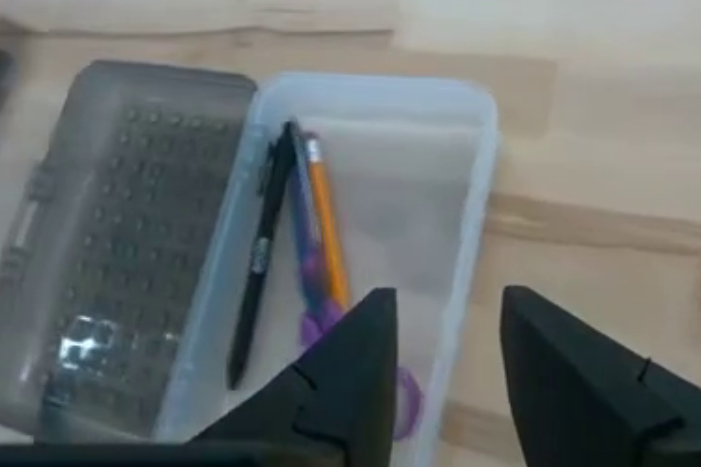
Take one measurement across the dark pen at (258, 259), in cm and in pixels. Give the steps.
Real size ≈ 14.8 cm
Opposite edges: (229, 387), (290, 125)
Size in the image = √((290 - 229)² + (387 - 125)²) = 269 px
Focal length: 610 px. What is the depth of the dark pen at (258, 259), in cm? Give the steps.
Depth = focal length · real size / size in the image = 610 · 14.8 / 269 = 33.6 cm
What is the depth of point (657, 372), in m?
0.07
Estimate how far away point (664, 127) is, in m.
0.28
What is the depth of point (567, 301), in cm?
27.7
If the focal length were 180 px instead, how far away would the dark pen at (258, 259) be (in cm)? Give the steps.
Depth = focal length · real size / size in the image = 180 · 14.8 / 269 = 9.9 cm
